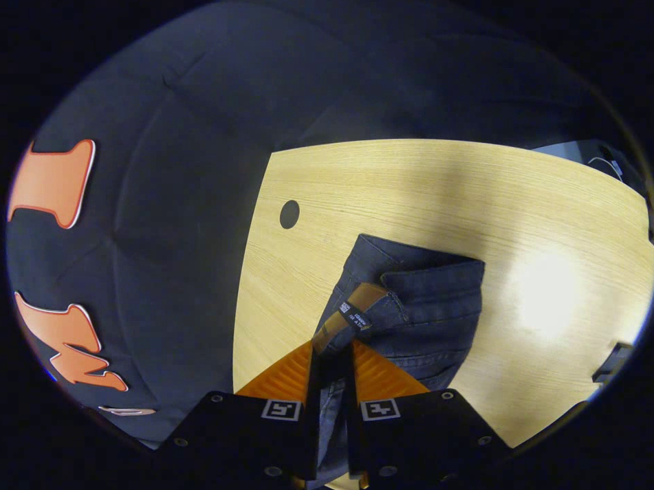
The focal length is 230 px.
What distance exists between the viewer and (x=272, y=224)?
42.4 centimetres

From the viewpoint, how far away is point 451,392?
0.060 meters

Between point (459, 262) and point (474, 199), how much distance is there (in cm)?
7.9

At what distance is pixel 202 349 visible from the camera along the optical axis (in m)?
0.453

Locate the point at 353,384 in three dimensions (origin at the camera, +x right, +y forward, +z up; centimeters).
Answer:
(1.2, 8.4, -7.4)

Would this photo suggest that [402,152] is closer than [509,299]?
No

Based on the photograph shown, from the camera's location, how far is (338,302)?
0.297m

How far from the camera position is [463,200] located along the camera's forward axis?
0.669 feet

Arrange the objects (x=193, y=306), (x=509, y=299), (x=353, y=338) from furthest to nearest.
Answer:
(x=193, y=306)
(x=509, y=299)
(x=353, y=338)

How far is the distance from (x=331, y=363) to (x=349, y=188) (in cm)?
26.3

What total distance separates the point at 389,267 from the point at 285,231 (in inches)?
8.55

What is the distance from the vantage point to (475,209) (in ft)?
0.636

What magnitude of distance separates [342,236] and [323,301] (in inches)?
4.53

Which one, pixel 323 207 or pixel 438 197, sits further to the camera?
pixel 323 207

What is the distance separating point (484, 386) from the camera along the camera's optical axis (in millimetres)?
151

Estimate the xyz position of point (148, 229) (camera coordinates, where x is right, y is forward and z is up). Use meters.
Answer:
(-0.321, 0.299, 0.034)

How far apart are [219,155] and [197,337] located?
477mm

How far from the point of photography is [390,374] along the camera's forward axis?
9.0cm

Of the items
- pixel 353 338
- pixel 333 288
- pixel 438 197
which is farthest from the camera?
pixel 333 288

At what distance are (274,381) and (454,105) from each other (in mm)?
733

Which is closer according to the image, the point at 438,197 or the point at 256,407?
the point at 256,407

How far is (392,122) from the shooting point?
1.672ft

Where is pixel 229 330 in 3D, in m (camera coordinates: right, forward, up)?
(-0.263, 0.509, -0.258)
